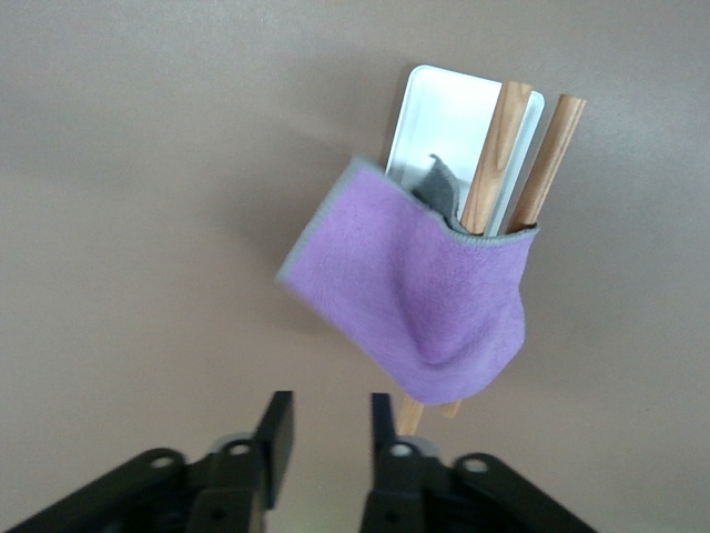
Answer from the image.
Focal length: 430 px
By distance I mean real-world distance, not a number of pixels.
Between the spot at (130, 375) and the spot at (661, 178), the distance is 53.1 centimetres.
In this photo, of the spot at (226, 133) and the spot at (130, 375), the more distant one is the spot at (130, 375).
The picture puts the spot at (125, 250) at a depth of 37.4 centimetres.
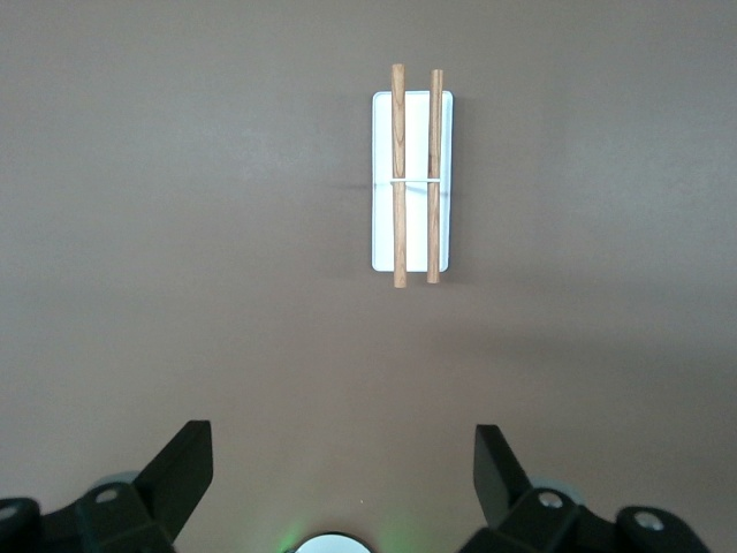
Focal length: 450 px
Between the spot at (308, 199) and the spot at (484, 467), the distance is 53.4 centimetres.
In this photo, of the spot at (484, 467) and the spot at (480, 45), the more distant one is the spot at (480, 45).
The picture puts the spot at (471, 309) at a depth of 64.0 centimetres.
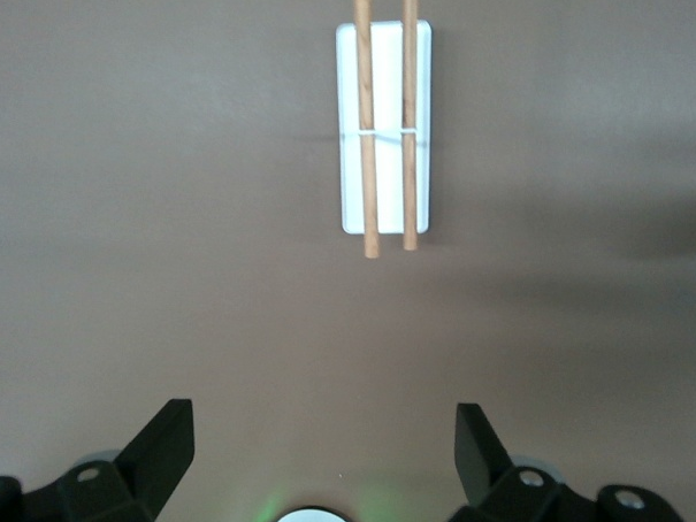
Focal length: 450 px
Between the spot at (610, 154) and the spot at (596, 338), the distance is 23.5 centimetres.
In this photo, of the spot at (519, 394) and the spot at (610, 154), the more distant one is the spot at (519, 394).
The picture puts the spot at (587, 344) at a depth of 57.9 centimetres.
